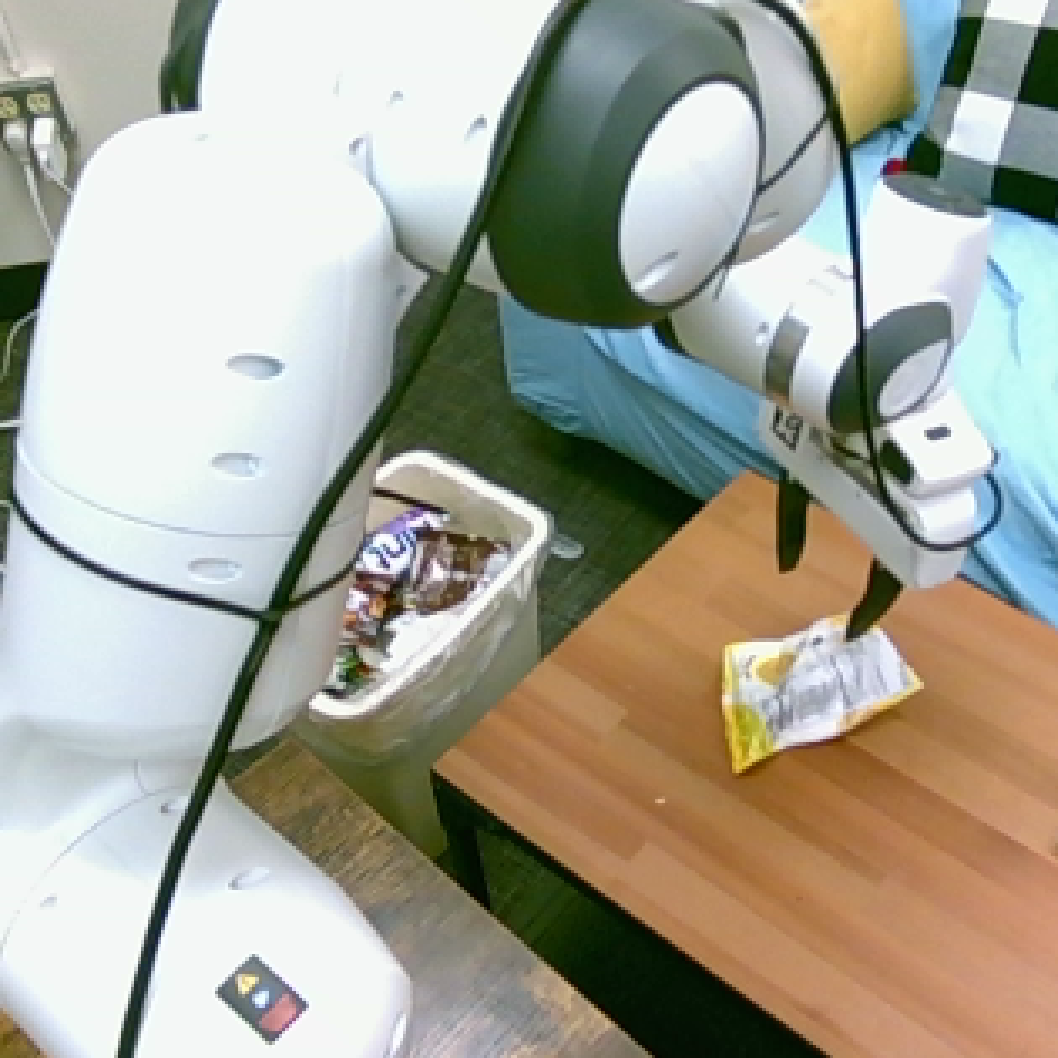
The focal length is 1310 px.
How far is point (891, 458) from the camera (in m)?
0.855
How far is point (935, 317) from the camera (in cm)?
76.9
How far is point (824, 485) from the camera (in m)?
0.952
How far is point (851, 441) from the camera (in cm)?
87.6
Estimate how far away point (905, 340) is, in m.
0.748
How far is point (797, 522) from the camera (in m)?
1.011
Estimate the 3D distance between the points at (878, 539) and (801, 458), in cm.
9.5
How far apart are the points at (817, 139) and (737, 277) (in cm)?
23.1
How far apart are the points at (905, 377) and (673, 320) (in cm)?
14.6
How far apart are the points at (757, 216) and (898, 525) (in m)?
0.380
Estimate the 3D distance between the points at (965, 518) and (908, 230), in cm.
20.4
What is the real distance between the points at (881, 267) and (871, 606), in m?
0.286
